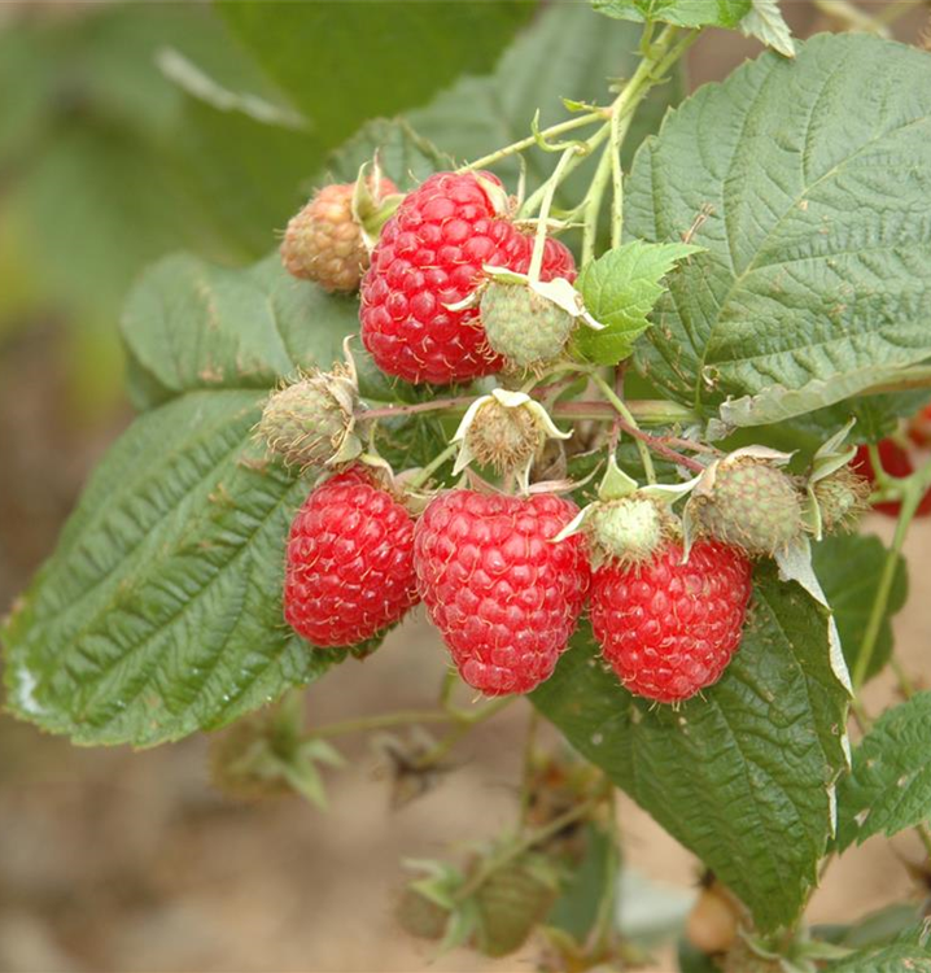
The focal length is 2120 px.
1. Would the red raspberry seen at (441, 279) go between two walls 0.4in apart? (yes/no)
no
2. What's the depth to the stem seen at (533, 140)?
around 9in
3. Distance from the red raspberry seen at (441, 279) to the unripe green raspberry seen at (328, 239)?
around 1in
